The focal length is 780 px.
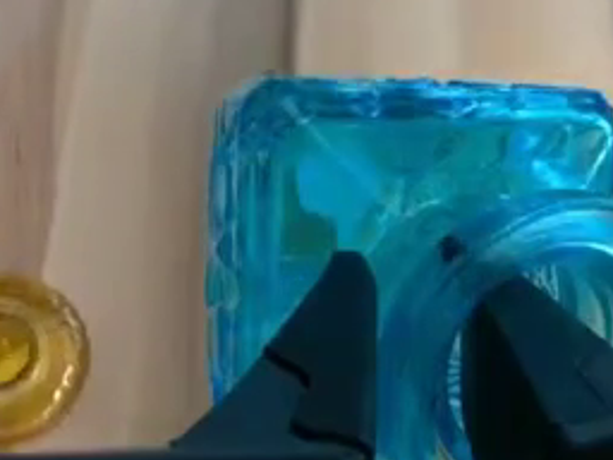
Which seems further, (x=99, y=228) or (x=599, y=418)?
(x=99, y=228)

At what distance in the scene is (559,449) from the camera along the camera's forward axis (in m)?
0.065

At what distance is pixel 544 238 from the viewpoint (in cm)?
9.8

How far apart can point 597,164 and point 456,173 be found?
2.4cm

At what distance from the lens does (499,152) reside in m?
0.114

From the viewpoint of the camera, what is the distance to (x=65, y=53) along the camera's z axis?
38.7 centimetres

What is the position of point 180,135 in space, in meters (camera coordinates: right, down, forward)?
(-0.063, -0.048, 0.394)

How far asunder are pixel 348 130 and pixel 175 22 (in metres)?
0.322

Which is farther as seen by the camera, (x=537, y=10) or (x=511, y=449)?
(x=537, y=10)

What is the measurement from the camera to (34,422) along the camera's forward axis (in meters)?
0.272

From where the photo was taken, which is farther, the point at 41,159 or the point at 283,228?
the point at 41,159

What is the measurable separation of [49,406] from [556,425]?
23.9 centimetres

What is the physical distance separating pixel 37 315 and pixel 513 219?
0.207 meters

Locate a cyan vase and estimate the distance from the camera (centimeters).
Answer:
(415, 214), 11.0 centimeters

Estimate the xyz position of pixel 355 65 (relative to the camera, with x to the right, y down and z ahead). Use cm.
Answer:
(2.5, -8.2, 38.2)

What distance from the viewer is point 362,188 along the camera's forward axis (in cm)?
11.0

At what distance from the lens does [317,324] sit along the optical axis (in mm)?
83

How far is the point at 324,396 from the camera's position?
0.223 ft
